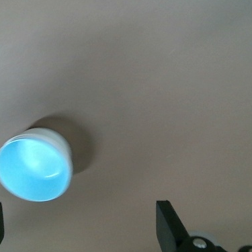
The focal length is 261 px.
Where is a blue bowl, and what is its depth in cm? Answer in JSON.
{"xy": [33, 169], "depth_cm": 42.1}
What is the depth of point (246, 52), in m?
0.346
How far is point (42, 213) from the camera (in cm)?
50.7
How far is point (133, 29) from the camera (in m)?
0.354
